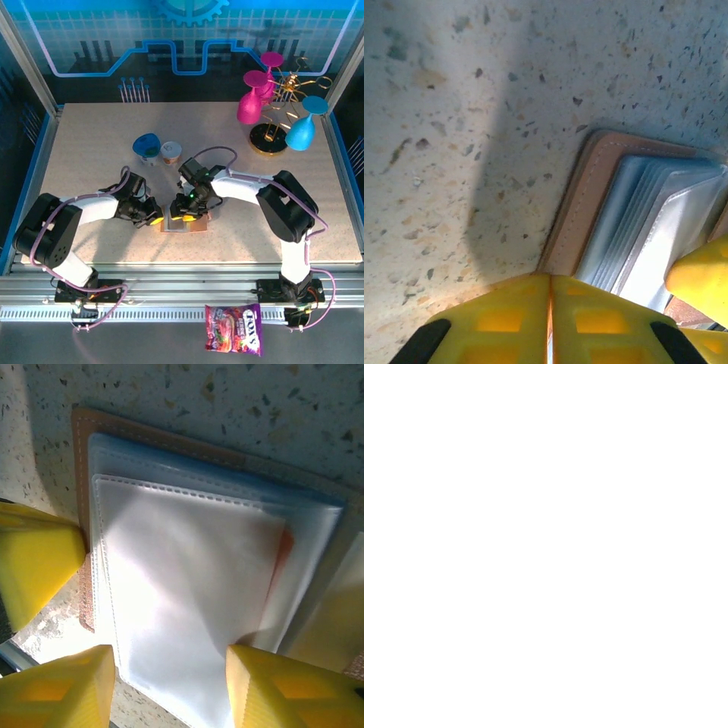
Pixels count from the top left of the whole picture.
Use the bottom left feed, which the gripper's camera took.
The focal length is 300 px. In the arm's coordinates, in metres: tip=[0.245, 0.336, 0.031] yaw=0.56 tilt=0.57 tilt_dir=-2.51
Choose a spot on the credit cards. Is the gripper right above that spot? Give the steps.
Credit cards: pixel (285, 552)
Spot straight below the gripper: (187, 637)
Gap right in the picture ≈ 0.026 m
Gap up in the picture ≈ 0.039 m
Picture right, in the arm's axes = (cos(yaw), sin(yaw)) = (cos(0.56), sin(0.56)) = (0.847, 0.531)
Picture up, in the arm's axes = (-sin(yaw), cos(yaw)) = (-0.531, 0.847)
Move = gap right × picture right + gap up × picture up = 0.026 × (0.847, 0.531) + 0.039 × (-0.531, 0.847) = (0.001, 0.047) m
Target = tip + move = (0.245, 0.336) + (0.001, 0.047) = (0.246, 0.383) m
Distance to move = √(0.001² + 0.047²) = 0.047 m
Lined up (within 0.02 m)? 0.047 ≥ 0.02, so no
